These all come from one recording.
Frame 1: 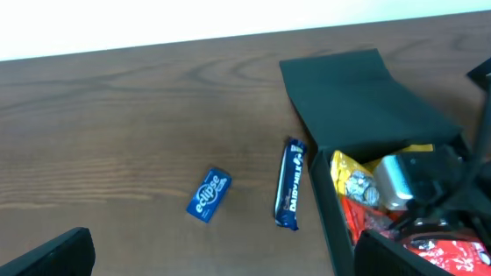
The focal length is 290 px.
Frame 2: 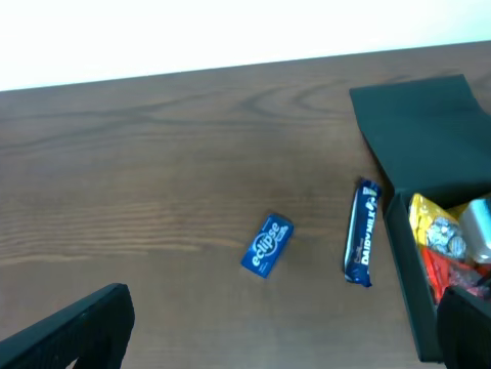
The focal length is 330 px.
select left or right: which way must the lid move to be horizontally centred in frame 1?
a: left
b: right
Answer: a
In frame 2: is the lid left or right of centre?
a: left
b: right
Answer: b
